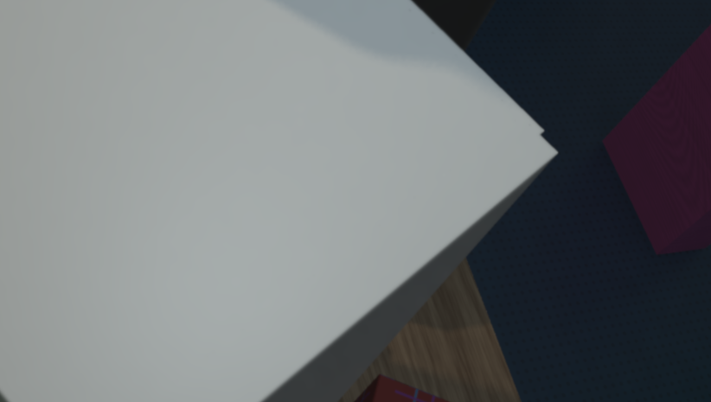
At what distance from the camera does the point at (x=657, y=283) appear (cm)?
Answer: 207.7
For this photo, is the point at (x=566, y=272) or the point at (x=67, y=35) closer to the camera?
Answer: point at (x=67, y=35)
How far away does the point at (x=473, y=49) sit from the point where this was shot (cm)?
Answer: 225.6
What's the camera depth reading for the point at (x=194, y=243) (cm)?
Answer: 28.1
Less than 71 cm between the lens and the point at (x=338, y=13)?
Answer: yes
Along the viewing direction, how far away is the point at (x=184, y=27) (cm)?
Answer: 32.1
